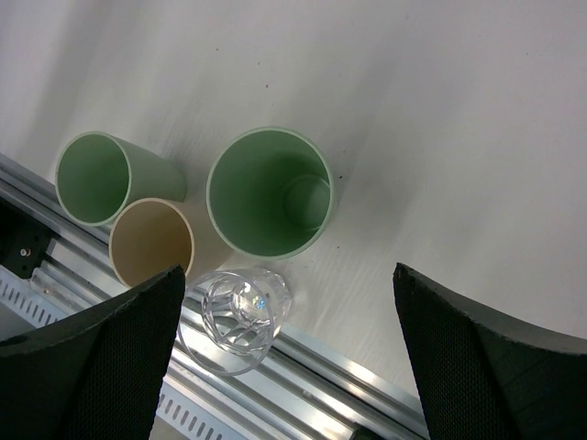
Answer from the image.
Query: As the camera sees it, on which side, right or left, is the beige cup at column 158, row 234 free to be touched without a sideways swipe also catching the larger mint-green cup at column 270, row 192?
Result: Left
Query: If the arms must not cross, with one working from the image's left and the other from its right, which object goes to the right arm, the larger mint-green cup at column 270, row 192 or the beige cup at column 158, row 234?
Result: The larger mint-green cup
